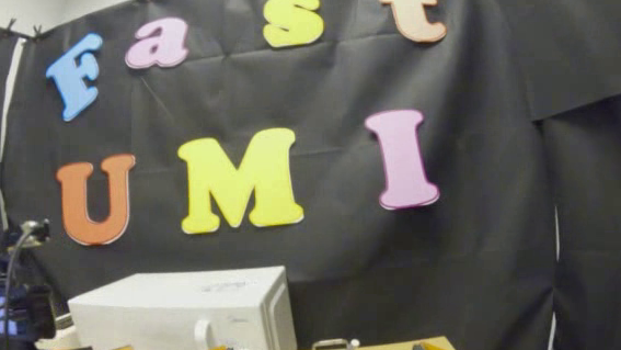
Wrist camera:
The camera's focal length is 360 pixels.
Guess how far the microwave at <197, 320> is from the lens. Answer in metres. Roughly is fine. -> Somewhere near 0.52 meters.
Let me know the depth of the point at <147, 291>. Answer in metres. Roughly is fine. -> 0.64 meters or so.
Can you tell me which is farther away, the point at <229, 105> or the point at <607, 255>? -> Looks like the point at <229, 105>.
Compute the depth of the point at <585, 54> in camera coordinates. Answer in metres. Roughly is fine. -> Maybe 0.64 meters.
Kindly provide the distance between the point at <147, 291> and the microwave at <197, 320>. Answer in metres. Roughly is fine. -> It comes to 0.19 meters.
At what distance from the camera does the point at <346, 106> appear? Answer in metres. Roughly is fine. -> The camera is 0.98 meters from the point at <346, 106>.
Tell me the distance between the camera and the point at <351, 212>. Answer in metres. Roughly is fine. -> About 0.93 meters.
Find the real distance, not the image one, between the point at <607, 255> and the point at <310, 278>. Answer in metres. Roughly is fine. -> About 0.80 meters, straight-line.
